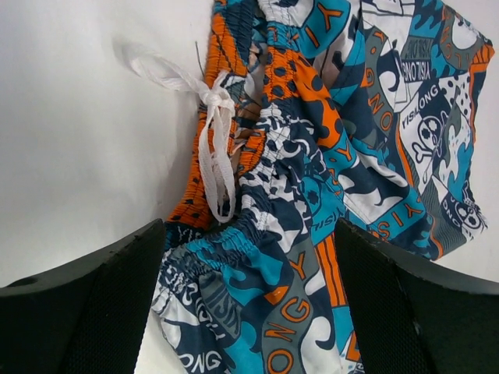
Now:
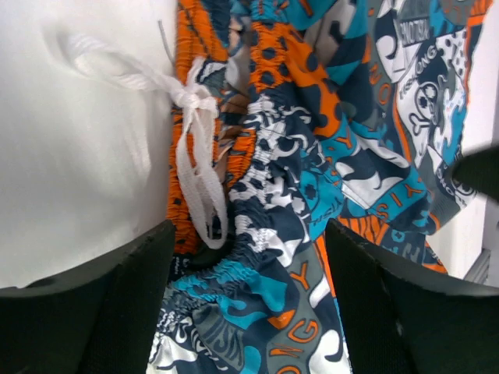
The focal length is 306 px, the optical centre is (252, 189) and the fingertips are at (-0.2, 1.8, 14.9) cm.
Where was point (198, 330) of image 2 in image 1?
[202, 298]
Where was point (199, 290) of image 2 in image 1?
[206, 254]
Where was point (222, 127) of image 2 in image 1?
[238, 128]
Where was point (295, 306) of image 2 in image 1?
[289, 283]
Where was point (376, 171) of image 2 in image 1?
[377, 188]
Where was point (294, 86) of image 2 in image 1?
[300, 100]
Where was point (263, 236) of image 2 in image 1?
[265, 219]
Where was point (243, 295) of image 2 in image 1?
[243, 267]
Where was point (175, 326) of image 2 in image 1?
[182, 288]
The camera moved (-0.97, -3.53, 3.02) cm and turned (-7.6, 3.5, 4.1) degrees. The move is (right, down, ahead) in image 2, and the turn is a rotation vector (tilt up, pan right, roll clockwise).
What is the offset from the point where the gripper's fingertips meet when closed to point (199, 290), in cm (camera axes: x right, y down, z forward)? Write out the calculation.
Match in image 1: (206, 254)
Lens distortion: small
Without the rotation = (206, 254) rotated by (7.6, -3.5, -4.1) degrees = (191, 217)
Disparity in y = 217 − 290 = -73 px
Pixels from centre = 217 − 189 = 28 px
Depth = (focal length × move down − pixels from centre × move ahead) ÷ disparity = (306 × (-3.53) − 28 × 3.02) ÷ (-73) = (-1080.18 − 84.56) ÷ (-73) = -1164.74 ÷ (-73) = 16.0 cm
Right of the camera = (x − centre x) × depth ÷ focal length = (199 − 252) × 16.0 ÷ 306 = -2.8 cm
Down from the camera = (y − centre y) × depth ÷ focal length = (290 − 189) × 16.0 ÷ 306 = 5.3 cm
Offset = (right, down, depth) − fingertips = (-2.8, 5.3, 16.0) − (-0.2, 1.8, 14.9) = (-2.6, 3.5, 1.1) cm
Between the fingers? no
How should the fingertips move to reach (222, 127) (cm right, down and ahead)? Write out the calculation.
Match in image 1: (238, 128)
Lens distortion: small
Without the rotation = (238, 128) rotated by (7.6, -3.5, -4.1) degrees = (212, 86)
Disparity in y = 86 − 127 = -41 px
Pixels from centre = 86 − 189 = -103 px
Depth = (focal length × move down − pixels from centre × move ahead) ÷ disparity = (306 × (-3.53) − (-103) × 3.02) ÷ (-41) = (-1080.18 − (-311.06)) ÷ (-41) = -769.12 ÷ (-41) = 18.8 cm
Right of the camera = (x − centre x) × depth ÷ focal length = (222 − 252) × 18.8 ÷ 306 = -1.8 cm
Down from the camera = (y − centre y) × depth ÷ focal length = (127 − 189) × 18.8 ÷ 306 = -3.8 cm
Offset = (right, down, depth) − fingertips = (-1.8, -3.8, 18.8) − (-0.2, 1.8, 14.9) = (-1.6, -5.6, 3.9) cm
Between the fingers? no
